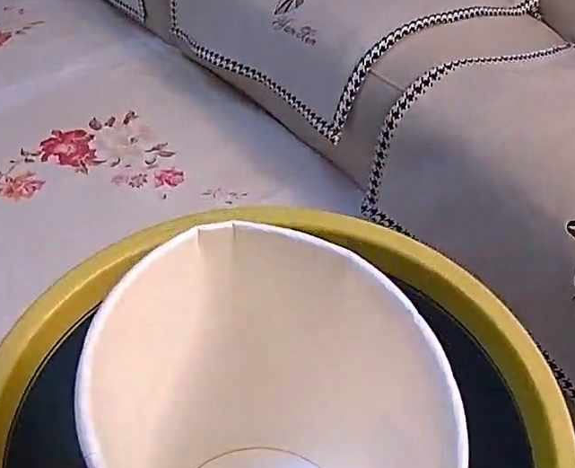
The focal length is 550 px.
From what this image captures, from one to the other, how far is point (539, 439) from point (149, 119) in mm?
1037

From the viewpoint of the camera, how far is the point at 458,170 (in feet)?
2.302

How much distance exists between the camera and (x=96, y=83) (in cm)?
120.2

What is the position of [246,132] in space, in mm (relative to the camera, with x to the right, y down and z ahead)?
(-79, -199, 1073)

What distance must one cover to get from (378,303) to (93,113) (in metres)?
1.135

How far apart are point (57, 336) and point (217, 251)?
131 mm

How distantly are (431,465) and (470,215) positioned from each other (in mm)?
659

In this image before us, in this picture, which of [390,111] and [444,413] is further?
[390,111]

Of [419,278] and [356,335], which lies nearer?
[356,335]

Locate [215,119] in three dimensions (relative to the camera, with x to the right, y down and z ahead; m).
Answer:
(-0.143, -0.232, 1.101)

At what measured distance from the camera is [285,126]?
1.090 metres

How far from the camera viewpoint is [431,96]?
29.27 inches

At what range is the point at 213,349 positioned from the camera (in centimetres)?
12.0

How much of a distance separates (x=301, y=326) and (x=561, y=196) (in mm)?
603

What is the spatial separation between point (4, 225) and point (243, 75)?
1.721ft

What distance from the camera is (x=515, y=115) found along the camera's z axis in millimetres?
691

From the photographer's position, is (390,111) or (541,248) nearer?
(541,248)

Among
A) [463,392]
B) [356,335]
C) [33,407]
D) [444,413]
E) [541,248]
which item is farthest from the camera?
[541,248]

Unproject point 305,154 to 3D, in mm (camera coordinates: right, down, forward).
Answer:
(34, -150, 1032)

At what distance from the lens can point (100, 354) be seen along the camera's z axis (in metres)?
0.091

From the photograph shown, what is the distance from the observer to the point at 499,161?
2.182 ft

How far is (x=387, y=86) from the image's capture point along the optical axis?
2.572ft

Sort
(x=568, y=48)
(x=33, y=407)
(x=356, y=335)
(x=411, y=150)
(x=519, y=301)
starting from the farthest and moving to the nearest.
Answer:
(x=568, y=48)
(x=411, y=150)
(x=519, y=301)
(x=33, y=407)
(x=356, y=335)
